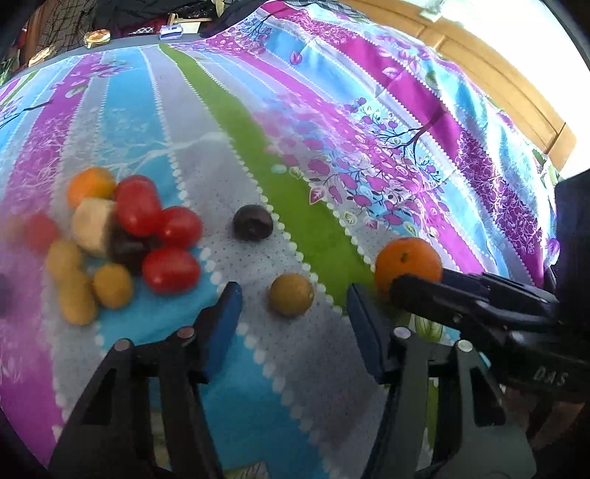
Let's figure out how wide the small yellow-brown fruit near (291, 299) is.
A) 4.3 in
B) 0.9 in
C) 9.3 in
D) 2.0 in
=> B
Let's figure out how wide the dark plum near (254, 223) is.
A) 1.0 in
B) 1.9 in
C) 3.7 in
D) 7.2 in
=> A
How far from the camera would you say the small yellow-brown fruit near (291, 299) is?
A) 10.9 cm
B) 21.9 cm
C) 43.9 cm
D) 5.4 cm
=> A
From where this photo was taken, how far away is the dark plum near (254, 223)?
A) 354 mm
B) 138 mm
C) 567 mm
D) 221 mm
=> B
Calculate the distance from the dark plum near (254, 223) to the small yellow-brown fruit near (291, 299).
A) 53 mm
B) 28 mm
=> A
